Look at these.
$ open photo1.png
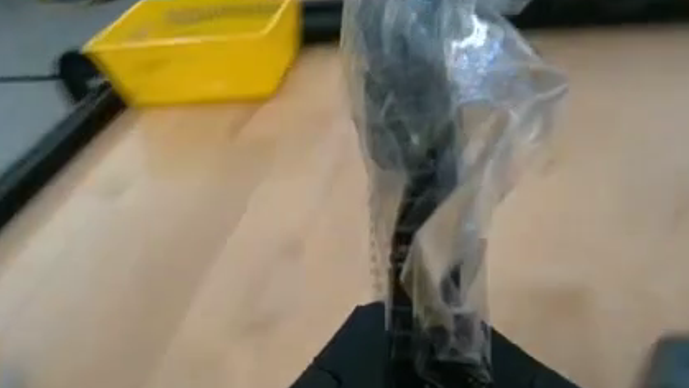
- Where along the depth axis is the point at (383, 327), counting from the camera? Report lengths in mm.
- Roughly 87 mm.
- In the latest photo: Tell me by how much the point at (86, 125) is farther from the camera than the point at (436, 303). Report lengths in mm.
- Roughly 347 mm.
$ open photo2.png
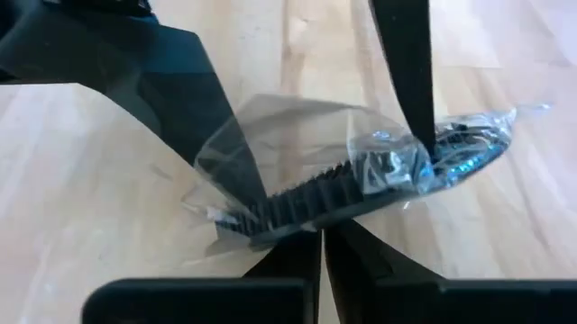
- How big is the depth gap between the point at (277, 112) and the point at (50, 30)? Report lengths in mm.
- Roughly 88 mm.
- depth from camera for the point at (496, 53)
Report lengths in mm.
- Roughly 204 mm.
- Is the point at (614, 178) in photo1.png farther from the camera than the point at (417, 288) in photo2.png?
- Yep.
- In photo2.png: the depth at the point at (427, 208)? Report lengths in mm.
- Roughly 143 mm.
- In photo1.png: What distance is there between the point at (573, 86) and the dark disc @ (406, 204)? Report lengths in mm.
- Roughly 338 mm.
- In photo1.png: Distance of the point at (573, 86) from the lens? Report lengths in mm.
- Roughly 370 mm.
